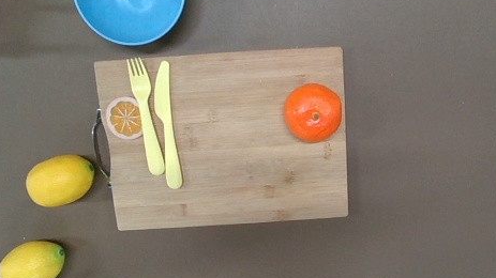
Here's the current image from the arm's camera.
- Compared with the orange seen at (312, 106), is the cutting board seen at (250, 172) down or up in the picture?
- down
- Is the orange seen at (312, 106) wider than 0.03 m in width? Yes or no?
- yes
